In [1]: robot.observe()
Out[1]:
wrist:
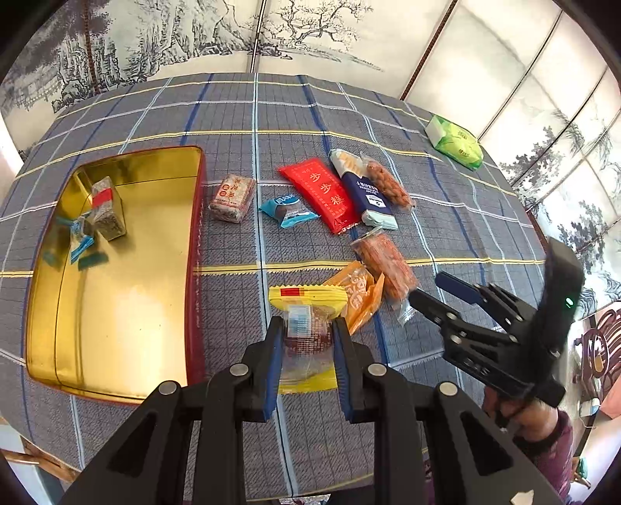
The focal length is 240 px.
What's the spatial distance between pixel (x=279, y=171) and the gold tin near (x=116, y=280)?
About 22.2 centimeters.

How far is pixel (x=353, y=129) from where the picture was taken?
About 37.2 centimeters.

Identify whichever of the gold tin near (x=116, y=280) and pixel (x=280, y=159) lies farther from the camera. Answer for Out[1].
Pixel (x=280, y=159).

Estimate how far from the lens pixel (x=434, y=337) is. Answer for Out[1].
About 23.1 centimeters.

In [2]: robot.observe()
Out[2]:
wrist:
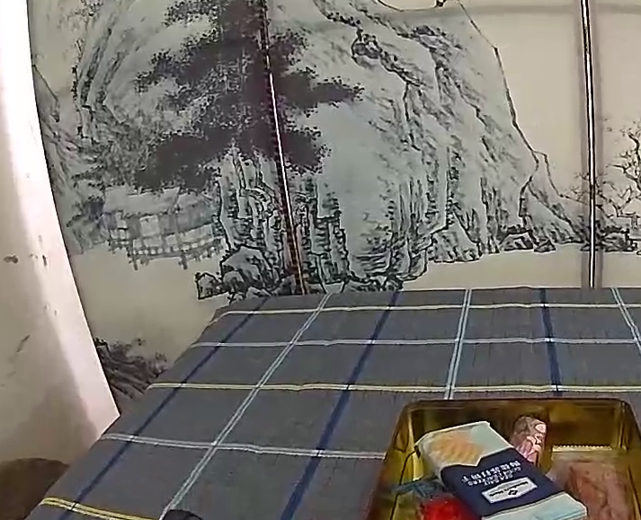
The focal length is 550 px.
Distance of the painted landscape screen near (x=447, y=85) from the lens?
About 81.4 centimeters.

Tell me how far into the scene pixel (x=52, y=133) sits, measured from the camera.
About 98.9 centimeters.

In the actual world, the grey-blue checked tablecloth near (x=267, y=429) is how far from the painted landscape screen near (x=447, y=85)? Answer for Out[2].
About 58.1 centimeters.

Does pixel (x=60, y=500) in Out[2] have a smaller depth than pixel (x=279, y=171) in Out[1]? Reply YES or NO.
NO.

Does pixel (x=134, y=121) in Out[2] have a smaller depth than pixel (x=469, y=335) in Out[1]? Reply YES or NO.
NO.

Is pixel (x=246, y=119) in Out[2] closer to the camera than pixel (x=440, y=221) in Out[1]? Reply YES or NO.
NO.

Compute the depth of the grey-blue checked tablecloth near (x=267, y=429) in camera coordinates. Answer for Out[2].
About 50.6 centimeters.

